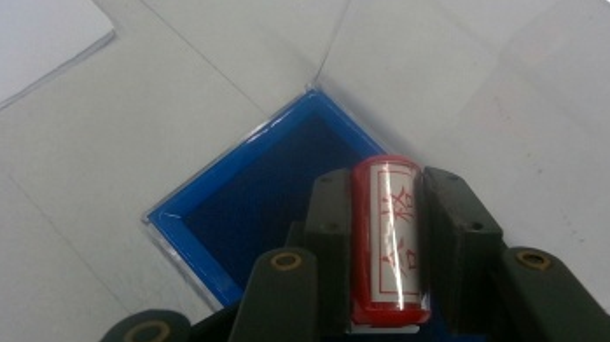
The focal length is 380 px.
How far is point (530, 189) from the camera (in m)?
0.174
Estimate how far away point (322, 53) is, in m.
0.186
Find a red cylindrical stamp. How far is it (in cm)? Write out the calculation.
Position in the image: (390, 299)
Edges: (390, 156), (390, 327)
Apparent size = 327 - 156 = 171 px
Real size ≈ 4.0 cm
Depth = focal length * real size / apparent size = 380 * 4.0 / 171 = 8.9 cm
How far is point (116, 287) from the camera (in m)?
0.141
